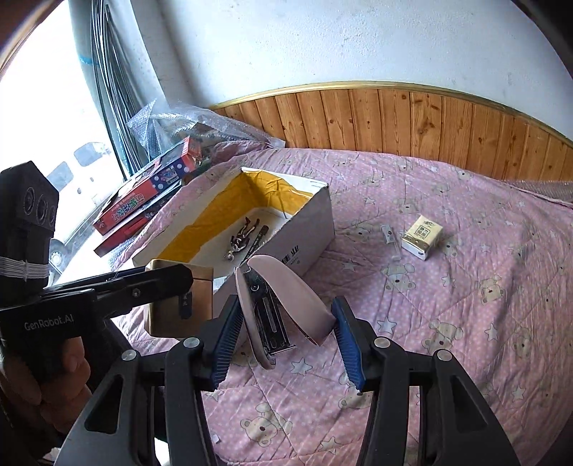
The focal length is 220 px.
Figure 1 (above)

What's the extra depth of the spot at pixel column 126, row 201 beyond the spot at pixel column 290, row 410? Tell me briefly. About 39.2 centimeters further away.
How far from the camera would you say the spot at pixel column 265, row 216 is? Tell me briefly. About 50.9 centimeters.
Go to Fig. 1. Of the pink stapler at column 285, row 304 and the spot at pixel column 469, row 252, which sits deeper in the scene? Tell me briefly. Looks like the spot at pixel column 469, row 252.
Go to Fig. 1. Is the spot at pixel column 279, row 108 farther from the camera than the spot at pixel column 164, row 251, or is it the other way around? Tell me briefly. The spot at pixel column 279, row 108 is further away.
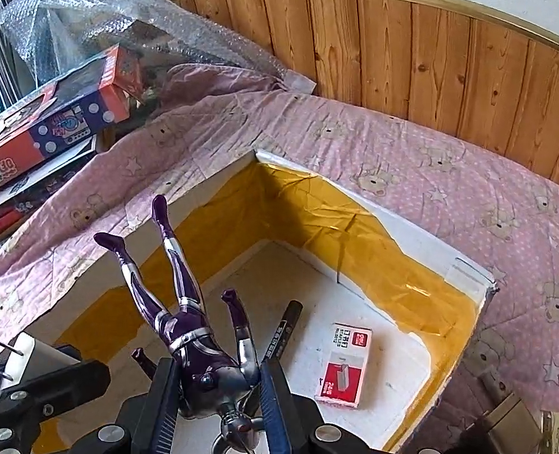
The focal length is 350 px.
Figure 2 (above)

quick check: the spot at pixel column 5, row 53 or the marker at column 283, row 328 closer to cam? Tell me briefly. That would be the marker at column 283, row 328.
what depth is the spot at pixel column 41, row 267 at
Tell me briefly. Around 38.8 centimeters.
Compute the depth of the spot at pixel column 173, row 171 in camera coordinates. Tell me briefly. Approximately 49.7 centimeters.
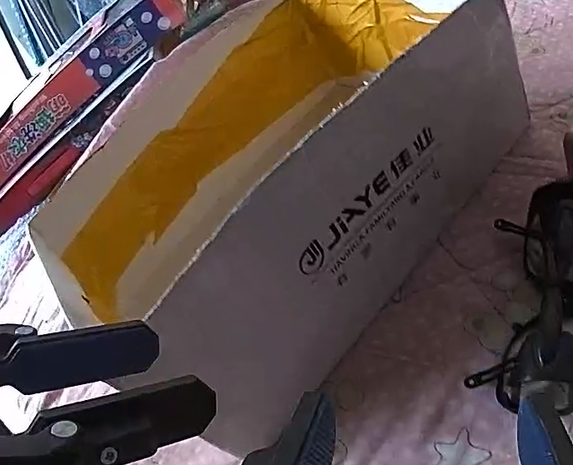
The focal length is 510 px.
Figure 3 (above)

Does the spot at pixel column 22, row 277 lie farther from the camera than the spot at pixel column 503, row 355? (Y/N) Y
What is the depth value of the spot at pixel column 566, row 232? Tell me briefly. Around 24.5 centimeters.
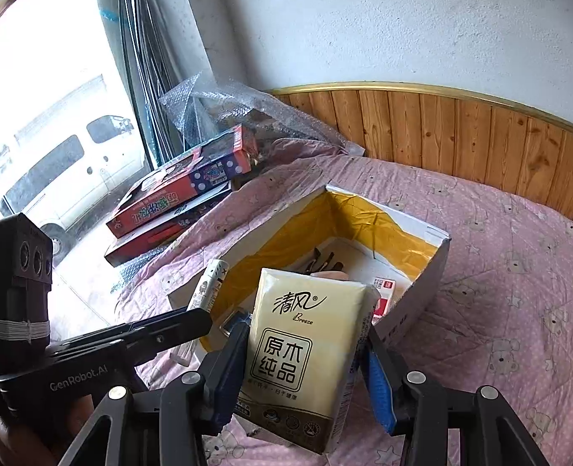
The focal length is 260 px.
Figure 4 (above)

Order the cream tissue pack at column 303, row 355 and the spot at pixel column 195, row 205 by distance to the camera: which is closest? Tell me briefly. That's the cream tissue pack at column 303, row 355.
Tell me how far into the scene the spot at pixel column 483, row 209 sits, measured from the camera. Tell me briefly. Approximately 44.4 centimeters.
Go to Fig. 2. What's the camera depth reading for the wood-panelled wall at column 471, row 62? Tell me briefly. About 42.4 centimeters from the camera.
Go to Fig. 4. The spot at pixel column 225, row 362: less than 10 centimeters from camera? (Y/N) Y
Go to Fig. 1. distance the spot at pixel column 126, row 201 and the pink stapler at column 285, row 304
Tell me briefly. They're about 77.9 centimeters apart.
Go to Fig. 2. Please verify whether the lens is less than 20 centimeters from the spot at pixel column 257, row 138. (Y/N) N
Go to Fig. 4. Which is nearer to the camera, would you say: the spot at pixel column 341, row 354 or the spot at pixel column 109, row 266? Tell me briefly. The spot at pixel column 341, row 354 is the nearer one.
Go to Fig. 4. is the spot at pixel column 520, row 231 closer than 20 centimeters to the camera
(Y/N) N
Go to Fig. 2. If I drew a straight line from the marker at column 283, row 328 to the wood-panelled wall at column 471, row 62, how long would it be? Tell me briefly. About 47.3 centimeters, straight-line.
